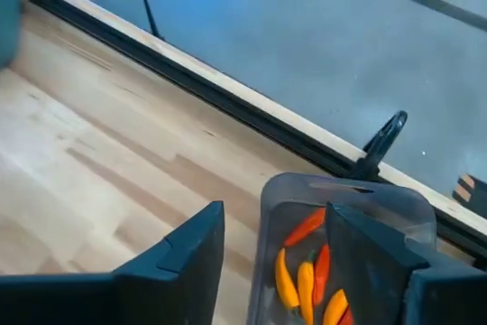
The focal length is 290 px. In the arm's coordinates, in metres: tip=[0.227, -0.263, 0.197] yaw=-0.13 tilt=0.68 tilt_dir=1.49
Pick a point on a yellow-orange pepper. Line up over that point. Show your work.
Yellow-orange pepper: pixel (285, 284)
Spot straight below the gripper: (273, 243)
Offset right in the picture ≈ 0.010 m
Offset up in the picture ≈ -0.039 m
Picture right, in the arm's axes = (cos(yaw), sin(yaw)) = (cos(-0.13), sin(-0.13)) = (0.992, -0.130)
Picture up, in the arm's axes = (-sin(yaw), cos(yaw)) = (0.130, 0.992)
Move = offset right · picture right + offset up · picture up = 0.010 · (0.992, -0.130) + (-0.039) · (0.130, 0.992) = (0.005, -0.040) m
Goal = tip + move = (0.227, -0.263) + (0.005, -0.040) = (0.232, -0.303) m
Length of the move = √(0.005² + (-0.040)²) = 0.040 m
Lined up already (within 0.02 m)? 0.040 ≥ 0.02, so no
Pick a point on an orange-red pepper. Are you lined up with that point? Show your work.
Orange-red pepper: pixel (323, 261)
Spot straight below the gripper: (273, 243)
Offset right in the picture ≈ 0.049 m
Offset up in the picture ≈ -0.018 m
Picture right, in the arm's axes = (cos(yaw), sin(yaw)) = (cos(-0.13), sin(-0.13)) = (0.992, -0.130)
Picture up, in the arm's axes = (-sin(yaw), cos(yaw)) = (0.130, 0.992)
Move = offset right · picture right + offset up · picture up = 0.049 · (0.992, -0.130) + (-0.018) · (0.130, 0.992) = (0.046, -0.024) m
Goal = tip + move = (0.227, -0.263) + (0.046, -0.024) = (0.273, -0.287) m
Length of the move = √(0.046² + (-0.024)²) = 0.052 m
Lined up (within 0.02 m)? 0.052 ≥ 0.02, so no
